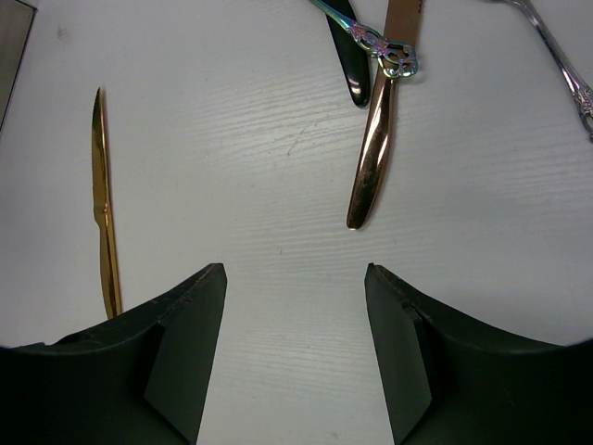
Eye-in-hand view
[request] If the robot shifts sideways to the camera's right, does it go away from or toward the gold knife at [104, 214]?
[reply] away from
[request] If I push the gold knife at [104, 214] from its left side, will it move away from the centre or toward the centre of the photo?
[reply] toward the centre
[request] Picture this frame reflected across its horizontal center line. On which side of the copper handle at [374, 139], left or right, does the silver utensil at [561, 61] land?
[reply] right
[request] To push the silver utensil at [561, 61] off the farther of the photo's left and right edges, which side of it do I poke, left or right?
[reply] right
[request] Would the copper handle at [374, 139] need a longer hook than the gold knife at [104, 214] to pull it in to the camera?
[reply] no
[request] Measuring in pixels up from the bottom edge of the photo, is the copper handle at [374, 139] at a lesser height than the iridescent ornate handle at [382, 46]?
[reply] yes
